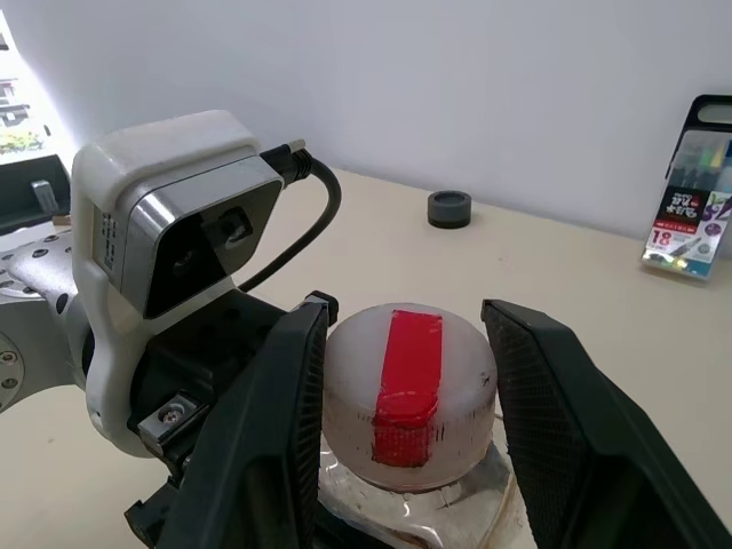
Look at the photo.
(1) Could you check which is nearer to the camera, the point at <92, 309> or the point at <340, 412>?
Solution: point at <340, 412>
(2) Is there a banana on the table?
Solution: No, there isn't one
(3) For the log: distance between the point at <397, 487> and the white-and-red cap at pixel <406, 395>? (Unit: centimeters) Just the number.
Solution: 2.1
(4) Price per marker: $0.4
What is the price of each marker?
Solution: Each marker costs $0.4.
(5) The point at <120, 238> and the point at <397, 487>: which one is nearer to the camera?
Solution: point at <397, 487>
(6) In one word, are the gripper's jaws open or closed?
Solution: Open
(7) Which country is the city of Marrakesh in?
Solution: Morocco
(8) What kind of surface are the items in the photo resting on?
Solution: A cream-coloured tabletop
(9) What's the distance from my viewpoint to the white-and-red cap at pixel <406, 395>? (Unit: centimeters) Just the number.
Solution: 8.2
